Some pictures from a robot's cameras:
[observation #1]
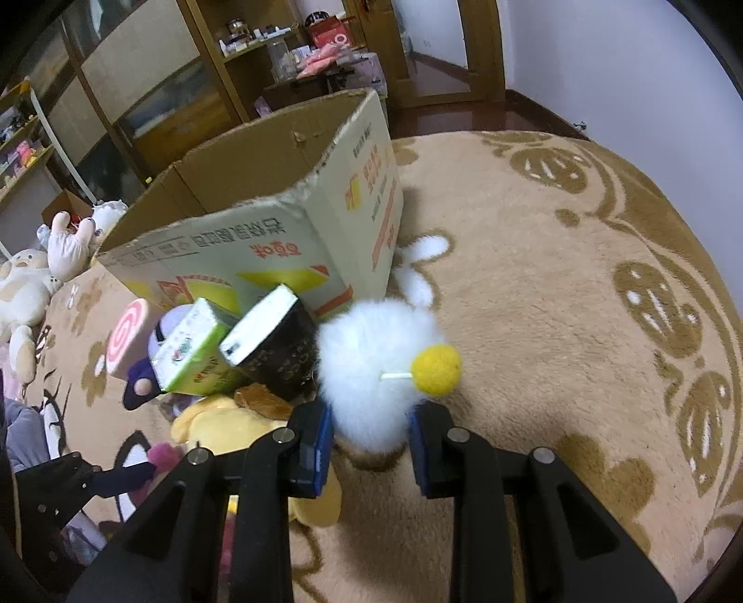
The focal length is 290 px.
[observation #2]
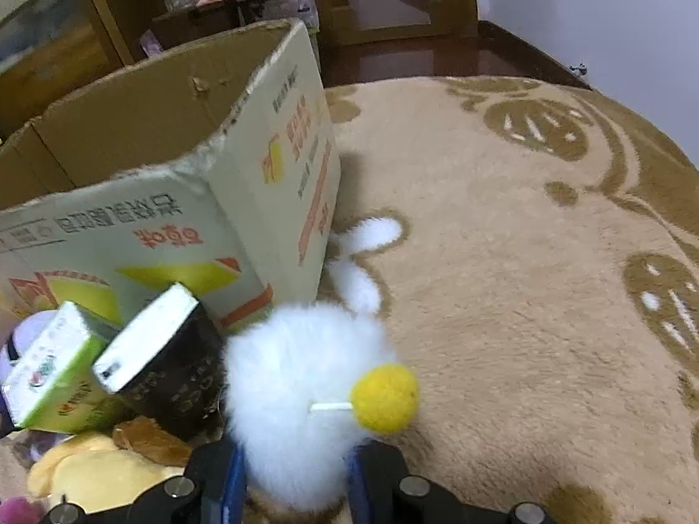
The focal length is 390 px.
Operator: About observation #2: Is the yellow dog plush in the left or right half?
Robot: left
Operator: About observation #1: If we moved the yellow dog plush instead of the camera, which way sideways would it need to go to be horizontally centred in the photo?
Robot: right
